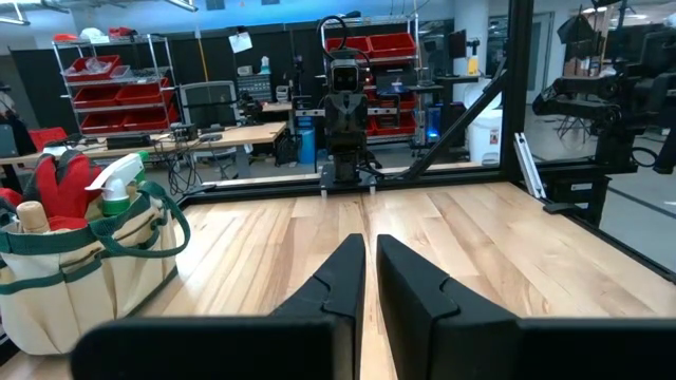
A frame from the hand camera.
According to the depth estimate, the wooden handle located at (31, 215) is 31 cm from the camera.
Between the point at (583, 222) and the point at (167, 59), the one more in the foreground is the point at (583, 222).
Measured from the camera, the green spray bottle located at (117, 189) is 42 cm away.
